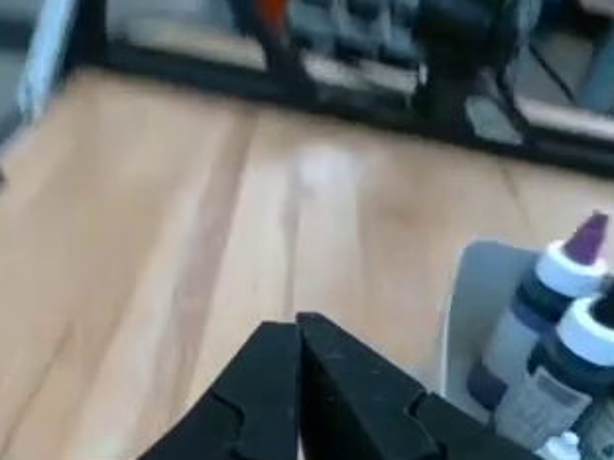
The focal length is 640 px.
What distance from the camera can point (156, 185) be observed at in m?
0.470

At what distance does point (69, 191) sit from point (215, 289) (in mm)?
137

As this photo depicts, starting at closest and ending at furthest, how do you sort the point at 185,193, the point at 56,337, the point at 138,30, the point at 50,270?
the point at 56,337, the point at 50,270, the point at 185,193, the point at 138,30

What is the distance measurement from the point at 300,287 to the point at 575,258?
16.4cm

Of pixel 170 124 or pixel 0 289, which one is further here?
pixel 170 124

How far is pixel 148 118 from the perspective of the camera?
55.5 centimetres

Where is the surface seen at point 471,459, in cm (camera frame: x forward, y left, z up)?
(6.2, -1.5, -2.2)

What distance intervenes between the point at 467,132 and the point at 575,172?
11.6 centimetres

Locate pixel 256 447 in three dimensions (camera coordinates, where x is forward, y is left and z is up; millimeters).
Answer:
(62, 5, -21)

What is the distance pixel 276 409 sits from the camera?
0.071m

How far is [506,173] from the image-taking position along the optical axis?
0.624m

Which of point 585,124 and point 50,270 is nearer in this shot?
point 50,270

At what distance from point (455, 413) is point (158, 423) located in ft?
0.825

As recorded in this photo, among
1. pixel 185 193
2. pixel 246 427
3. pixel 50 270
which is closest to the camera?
pixel 246 427

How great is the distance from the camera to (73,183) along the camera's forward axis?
444 millimetres

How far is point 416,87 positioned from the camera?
0.648 meters

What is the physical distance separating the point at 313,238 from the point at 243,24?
0.249 meters

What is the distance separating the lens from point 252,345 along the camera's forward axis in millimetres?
92

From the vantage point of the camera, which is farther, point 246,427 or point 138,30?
point 138,30

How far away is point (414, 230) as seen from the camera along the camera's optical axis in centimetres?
50.1

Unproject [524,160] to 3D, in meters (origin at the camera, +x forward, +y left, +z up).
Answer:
(0.657, -0.211, 0.069)

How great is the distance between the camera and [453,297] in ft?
1.146

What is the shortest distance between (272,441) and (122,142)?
0.481 meters
